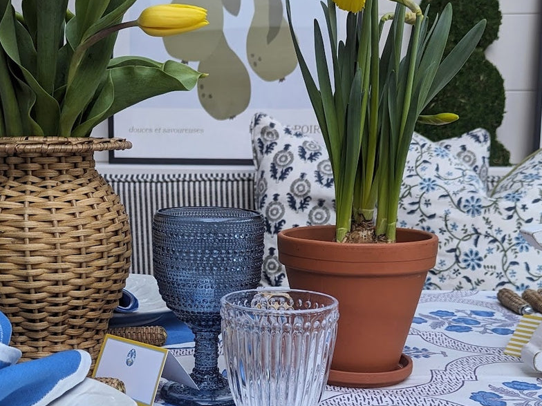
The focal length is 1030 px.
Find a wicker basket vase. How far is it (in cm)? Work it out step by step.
Location: (44, 240)
Edge pixels: (28, 137), (62, 349)
Apparent size = sqrt((62 - 28)^2 + (349 - 137)^2) = 215 px
Physical size ≈ 18.9 cm
Distance from the camera = focal length * physical size / apparent size = 1030 * 18.9 / 215 = 90.5 cm
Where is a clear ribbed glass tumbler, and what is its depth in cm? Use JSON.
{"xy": [277, 354], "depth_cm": 80.9}
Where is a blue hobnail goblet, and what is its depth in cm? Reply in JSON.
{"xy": [202, 284], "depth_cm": 88.4}
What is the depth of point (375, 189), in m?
0.99
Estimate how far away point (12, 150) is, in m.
0.89
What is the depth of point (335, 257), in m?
0.93
